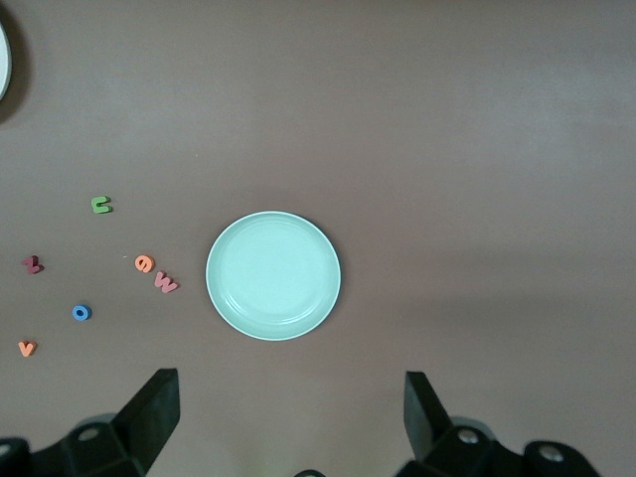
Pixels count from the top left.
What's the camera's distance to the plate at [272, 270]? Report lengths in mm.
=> 585 mm
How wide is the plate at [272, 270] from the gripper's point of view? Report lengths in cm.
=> 19.8 cm
